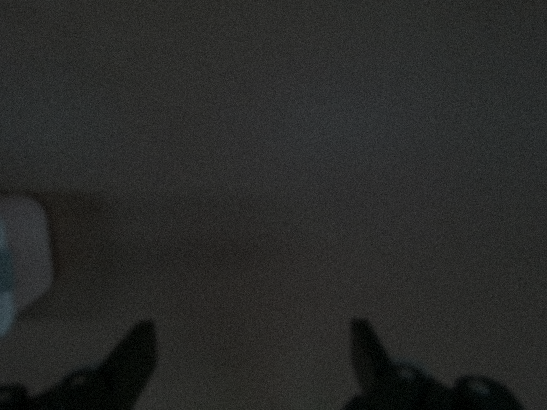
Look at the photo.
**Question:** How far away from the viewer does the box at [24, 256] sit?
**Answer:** approximately 20.9 inches

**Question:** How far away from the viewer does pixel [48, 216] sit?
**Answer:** approximately 24.4 inches

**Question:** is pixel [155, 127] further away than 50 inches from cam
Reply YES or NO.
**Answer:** NO

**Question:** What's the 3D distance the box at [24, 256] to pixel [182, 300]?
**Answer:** approximately 10.7 inches

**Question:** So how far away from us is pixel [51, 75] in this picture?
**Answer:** approximately 22.8 inches

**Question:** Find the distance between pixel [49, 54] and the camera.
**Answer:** approximately 22.6 inches

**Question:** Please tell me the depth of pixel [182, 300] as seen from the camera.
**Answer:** approximately 25.2 inches

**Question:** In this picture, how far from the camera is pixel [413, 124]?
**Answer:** approximately 22.7 inches

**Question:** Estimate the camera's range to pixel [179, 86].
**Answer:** approximately 22.7 inches

